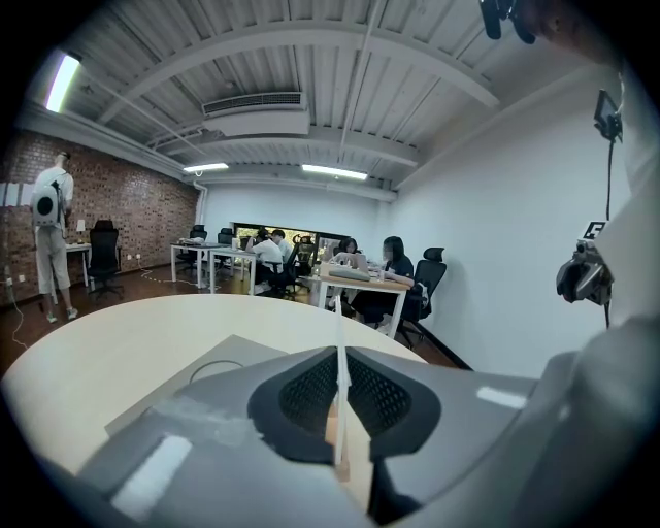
Query: Which is nearer in depth, the spot at pixel x=309, y=333 or the spot at pixel x=419, y=286? Answer in a sentence.
Result: Of the spot at pixel x=419, y=286 and the spot at pixel x=309, y=333, the one nearer the lens is the spot at pixel x=309, y=333.
Query: Tell me the distance between the camera and the spot at pixel x=285, y=176. Measure in metres. Answer in a sentence.
Result: From where the picture was taken, the spot at pixel x=285, y=176 is about 3.07 m away.
Query: Is it the spot at pixel x=386, y=133 or the spot at pixel x=390, y=309 that's farther from the camera? Answer in a sentence.
Result: Of the spot at pixel x=386, y=133 and the spot at pixel x=390, y=309, the one with the larger depth is the spot at pixel x=386, y=133.
Query: Checking: how far is the spot at pixel x=458, y=162 from my camera right now in metres? Answer in a sentence.
Result: The distance from the camera to the spot at pixel x=458, y=162 is 1.35 m.
Query: What's the as-the-crow-flies distance from the spot at pixel x=419, y=286 to the spot at pixel x=458, y=162 in metres? Answer in a sentence.
Result: As the crow flies, the spot at pixel x=419, y=286 to the spot at pixel x=458, y=162 is 1.58 m.
